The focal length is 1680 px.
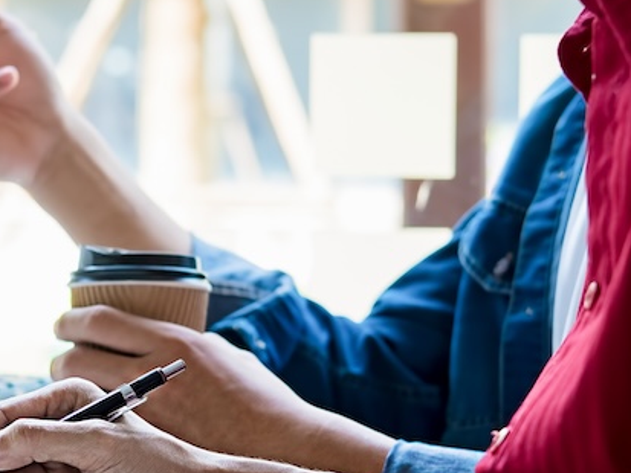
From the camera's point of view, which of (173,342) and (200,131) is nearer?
(173,342)

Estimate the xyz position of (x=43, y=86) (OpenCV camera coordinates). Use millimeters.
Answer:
(-275, -152, 1688)

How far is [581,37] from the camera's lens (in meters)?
1.13

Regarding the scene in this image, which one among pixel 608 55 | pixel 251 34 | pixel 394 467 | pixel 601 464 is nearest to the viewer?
pixel 601 464

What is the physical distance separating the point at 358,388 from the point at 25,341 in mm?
1841

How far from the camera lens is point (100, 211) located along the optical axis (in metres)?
1.68

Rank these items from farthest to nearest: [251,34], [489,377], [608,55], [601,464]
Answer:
[251,34]
[489,377]
[608,55]
[601,464]

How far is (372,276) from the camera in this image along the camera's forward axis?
2.63m

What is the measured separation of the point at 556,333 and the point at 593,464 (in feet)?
2.34

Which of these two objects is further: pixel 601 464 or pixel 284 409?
pixel 284 409

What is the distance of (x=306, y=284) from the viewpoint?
2.62m

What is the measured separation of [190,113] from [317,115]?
0.69m

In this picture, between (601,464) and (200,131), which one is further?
(200,131)

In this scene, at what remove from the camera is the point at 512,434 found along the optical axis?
0.91 metres

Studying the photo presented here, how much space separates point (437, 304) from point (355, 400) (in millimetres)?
128

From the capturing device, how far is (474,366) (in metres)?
1.60

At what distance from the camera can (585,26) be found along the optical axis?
112 cm

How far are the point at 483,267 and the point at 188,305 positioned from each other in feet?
1.29

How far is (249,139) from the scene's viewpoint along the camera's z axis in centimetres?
330

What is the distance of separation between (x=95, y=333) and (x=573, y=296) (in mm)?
426

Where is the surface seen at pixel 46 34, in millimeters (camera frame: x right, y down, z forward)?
(-539, -406, 3356)

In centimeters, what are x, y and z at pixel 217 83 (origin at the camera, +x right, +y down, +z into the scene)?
(-18, -29, 316)

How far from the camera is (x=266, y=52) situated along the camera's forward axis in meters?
3.03
